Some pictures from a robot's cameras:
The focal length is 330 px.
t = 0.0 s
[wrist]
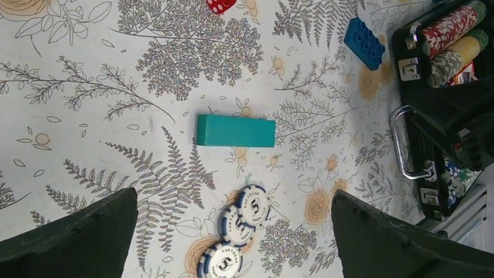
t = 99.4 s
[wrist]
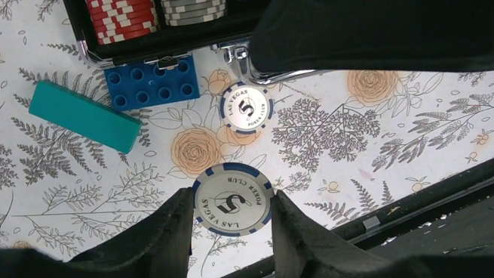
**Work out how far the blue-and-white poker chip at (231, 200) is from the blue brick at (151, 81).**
122 mm

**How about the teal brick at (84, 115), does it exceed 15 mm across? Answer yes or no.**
Yes

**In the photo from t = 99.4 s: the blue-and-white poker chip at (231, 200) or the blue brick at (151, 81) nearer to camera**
The blue-and-white poker chip

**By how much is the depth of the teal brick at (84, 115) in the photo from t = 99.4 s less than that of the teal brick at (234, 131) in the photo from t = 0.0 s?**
44 mm

